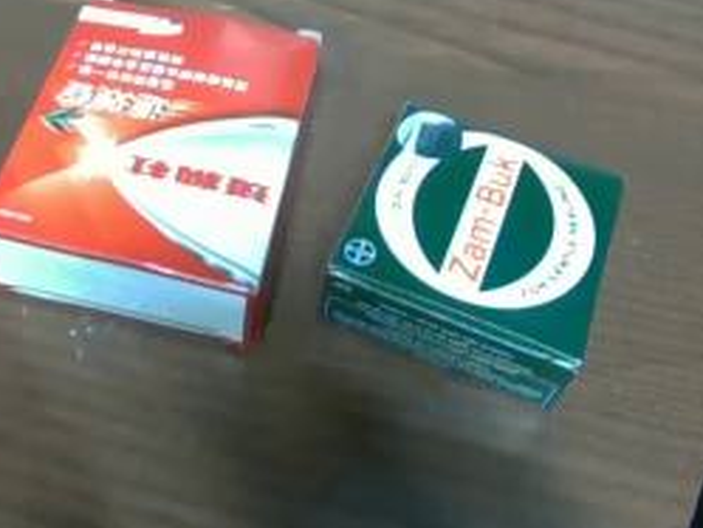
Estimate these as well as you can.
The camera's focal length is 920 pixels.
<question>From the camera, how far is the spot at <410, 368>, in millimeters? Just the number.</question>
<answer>241</answer>
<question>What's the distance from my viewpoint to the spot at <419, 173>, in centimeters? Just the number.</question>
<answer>24.2</answer>
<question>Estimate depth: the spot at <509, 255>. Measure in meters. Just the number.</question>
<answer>0.233</answer>
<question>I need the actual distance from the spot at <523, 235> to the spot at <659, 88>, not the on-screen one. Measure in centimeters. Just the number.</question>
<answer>11.0</answer>
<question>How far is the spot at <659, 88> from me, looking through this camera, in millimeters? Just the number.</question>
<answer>314</answer>
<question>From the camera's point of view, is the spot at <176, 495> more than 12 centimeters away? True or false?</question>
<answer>True</answer>
